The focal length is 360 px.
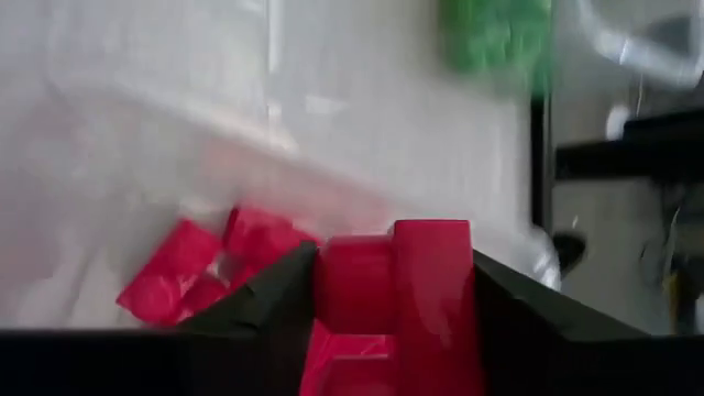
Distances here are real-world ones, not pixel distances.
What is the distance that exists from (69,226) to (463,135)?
0.342m

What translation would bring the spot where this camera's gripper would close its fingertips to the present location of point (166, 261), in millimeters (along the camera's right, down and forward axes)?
(-120, 18, 100)

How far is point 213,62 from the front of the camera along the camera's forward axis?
10.33 inches

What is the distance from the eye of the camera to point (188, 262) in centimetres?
21.3

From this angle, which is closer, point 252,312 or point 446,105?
point 252,312

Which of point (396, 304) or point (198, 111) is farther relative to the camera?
point (198, 111)

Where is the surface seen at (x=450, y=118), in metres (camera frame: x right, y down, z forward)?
(0.102, -0.083, 0.369)

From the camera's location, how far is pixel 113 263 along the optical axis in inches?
9.00

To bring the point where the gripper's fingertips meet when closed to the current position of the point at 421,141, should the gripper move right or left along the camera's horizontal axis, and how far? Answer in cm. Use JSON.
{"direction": "right", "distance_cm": 5.8}

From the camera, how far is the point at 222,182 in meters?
0.262

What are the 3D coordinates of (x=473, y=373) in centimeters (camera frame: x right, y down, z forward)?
(2.8, 4.1, 8.3)

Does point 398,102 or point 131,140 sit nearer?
point 131,140

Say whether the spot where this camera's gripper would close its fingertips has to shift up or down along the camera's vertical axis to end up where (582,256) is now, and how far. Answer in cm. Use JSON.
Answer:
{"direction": "down", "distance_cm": 4.9}

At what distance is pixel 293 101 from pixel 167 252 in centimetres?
15.0

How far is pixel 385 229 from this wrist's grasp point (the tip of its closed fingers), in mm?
219

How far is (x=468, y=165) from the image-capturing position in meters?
0.378

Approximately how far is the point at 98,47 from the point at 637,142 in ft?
4.418

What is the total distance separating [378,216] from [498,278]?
0.245 m

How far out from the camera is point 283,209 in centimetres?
28.3

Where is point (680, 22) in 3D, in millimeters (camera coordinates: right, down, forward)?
(289, -155, 312)

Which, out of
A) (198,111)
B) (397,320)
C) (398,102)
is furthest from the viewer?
(398,102)

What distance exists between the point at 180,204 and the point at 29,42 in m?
0.128

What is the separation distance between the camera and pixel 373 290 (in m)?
0.087

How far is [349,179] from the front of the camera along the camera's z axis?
1.022 ft

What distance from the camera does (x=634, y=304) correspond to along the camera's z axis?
1.999 meters

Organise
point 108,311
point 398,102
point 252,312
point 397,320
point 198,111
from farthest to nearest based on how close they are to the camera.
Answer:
point 398,102, point 198,111, point 108,311, point 397,320, point 252,312
